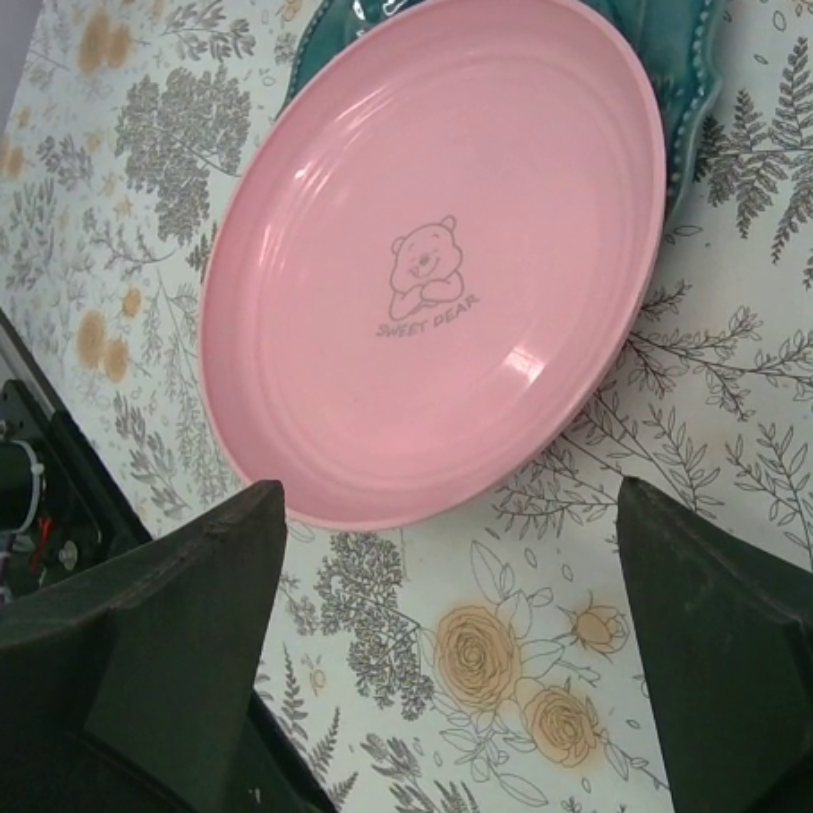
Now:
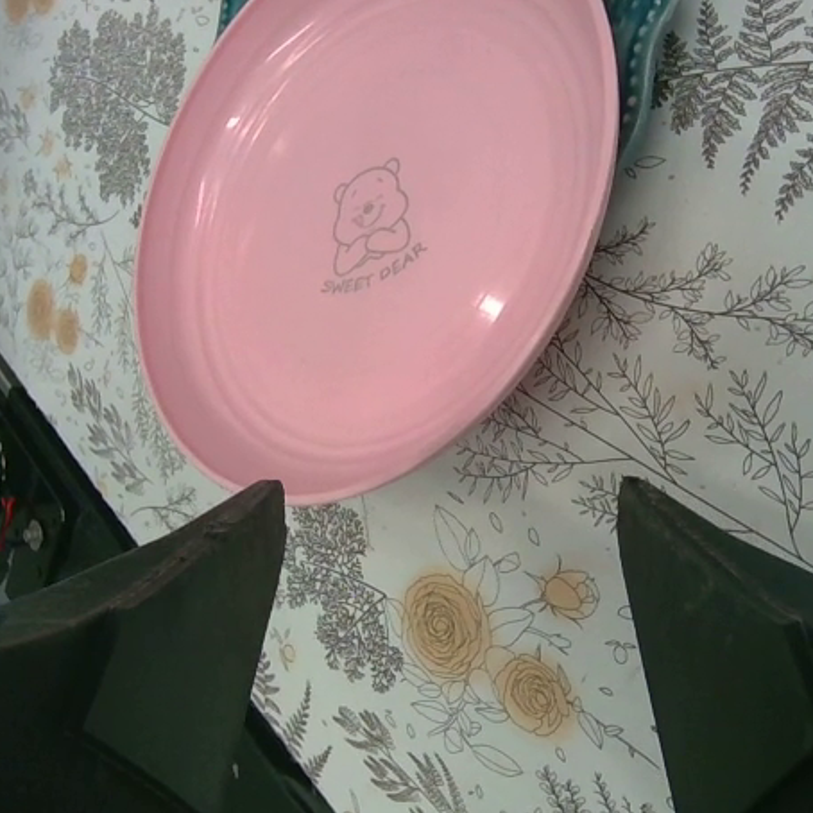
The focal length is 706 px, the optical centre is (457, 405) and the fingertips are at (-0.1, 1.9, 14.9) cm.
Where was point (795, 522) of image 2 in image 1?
out of view
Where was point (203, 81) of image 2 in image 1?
[275, 137]
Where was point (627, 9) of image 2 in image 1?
[673, 96]
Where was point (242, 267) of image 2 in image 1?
[301, 307]
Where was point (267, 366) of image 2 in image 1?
[321, 400]
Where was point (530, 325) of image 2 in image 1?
[578, 375]
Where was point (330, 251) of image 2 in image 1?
[386, 297]
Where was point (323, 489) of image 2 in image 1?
[363, 519]
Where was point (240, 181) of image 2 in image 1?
[303, 227]
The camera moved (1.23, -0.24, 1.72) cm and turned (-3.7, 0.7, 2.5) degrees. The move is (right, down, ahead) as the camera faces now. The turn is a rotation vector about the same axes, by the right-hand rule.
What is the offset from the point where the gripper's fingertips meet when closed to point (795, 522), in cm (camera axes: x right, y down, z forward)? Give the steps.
In image 1: out of view, so can't triangulate
Depth ≈ 18.8 cm
Right of the camera = (x - centre x) × depth / focal length = (795 - 457) × 18.8 / 706 = 9.0 cm
Down from the camera = (y - centre y) × depth / focal length = (522 - 405) × 18.8 / 706 = 3.1 cm
From the fingertips = (right, down, depth) - fingertips = (9.0, 3.1, 18.8) - (-0.1, 1.9, 14.9) = (9.1, 1.2, 3.9) cm
Would the fingertips close on that exact spot? no
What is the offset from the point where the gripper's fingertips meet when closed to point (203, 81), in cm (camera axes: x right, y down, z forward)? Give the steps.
In image 1: (275, 137)
Lens distortion: small
Corrected for the turn = (275, 137) rotated by (3.7, -0.7, -2.5) degrees = (248, 91)
Disparity in x = 248 - 203 = 45 px
Pixels from centre = 248 - 457 = -209 px
Depth = (focal length × move right - pixels from centre × move ahead) / disparity = (706 × 1.23 - (-209) × 1.72) / 45 = (868.38 - (-359.48)) / 45 = 1227.86 / 45 = 27.3 cm
Right of the camera ≈ -9.9 cm
Down from the camera ≈ -12.7 cm
From the fingertips = (right, down, depth) - fingertips = (-9.9, -12.7, 27.3) - (-0.1, 1.9, 14.9) = (-9.8, -14.6, 12.4) cm
Would the fingertips close on that exact spot? no
